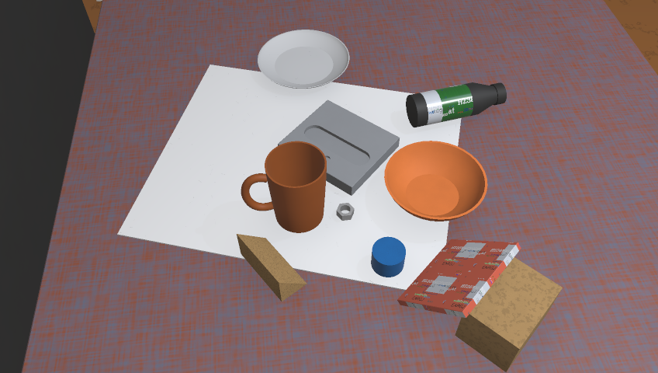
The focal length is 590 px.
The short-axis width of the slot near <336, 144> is 2.8 cm.
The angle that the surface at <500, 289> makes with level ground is 0°.
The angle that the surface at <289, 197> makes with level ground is 87°.
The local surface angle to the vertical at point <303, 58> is 90°.
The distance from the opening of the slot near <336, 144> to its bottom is 0.5 cm.
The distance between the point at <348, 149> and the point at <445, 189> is 13.8 cm.
